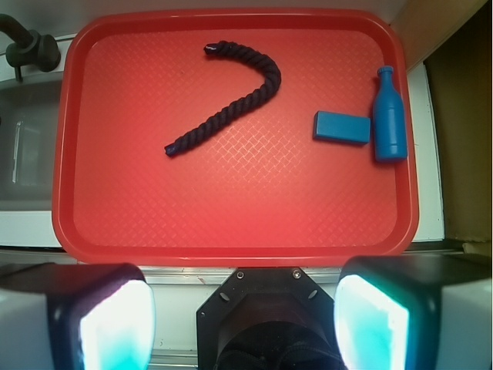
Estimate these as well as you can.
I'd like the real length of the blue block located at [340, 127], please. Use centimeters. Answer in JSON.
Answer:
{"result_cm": 6}
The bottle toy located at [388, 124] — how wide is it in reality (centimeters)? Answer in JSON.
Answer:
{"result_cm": 3}
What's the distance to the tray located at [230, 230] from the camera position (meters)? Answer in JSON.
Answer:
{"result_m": 0.29}
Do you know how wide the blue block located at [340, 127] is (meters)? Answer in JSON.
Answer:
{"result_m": 0.03}
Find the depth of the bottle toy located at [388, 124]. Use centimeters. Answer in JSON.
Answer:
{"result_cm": 27}
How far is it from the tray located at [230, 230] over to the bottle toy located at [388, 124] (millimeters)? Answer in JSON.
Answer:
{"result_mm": 208}
